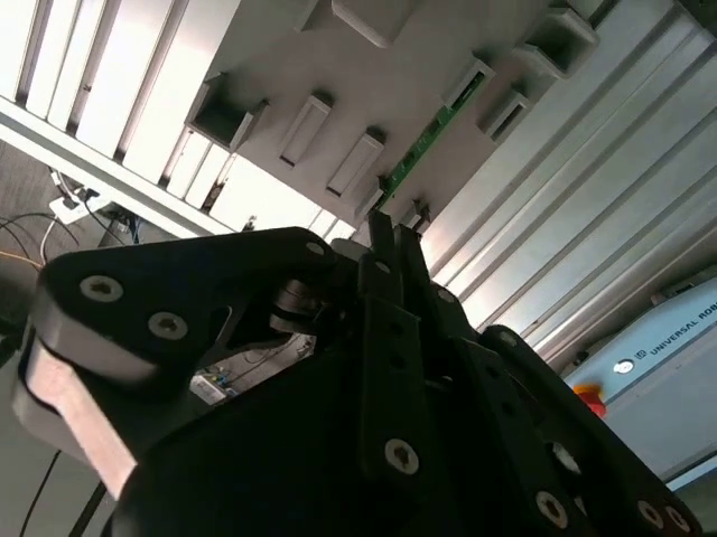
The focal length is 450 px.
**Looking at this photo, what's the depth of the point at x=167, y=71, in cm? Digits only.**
33

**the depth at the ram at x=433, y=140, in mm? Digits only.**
310

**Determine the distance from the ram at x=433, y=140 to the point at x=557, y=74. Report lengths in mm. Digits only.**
86

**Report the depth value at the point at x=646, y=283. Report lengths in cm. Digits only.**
40

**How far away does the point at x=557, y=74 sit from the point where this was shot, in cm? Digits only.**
28

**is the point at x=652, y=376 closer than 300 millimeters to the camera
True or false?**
False.

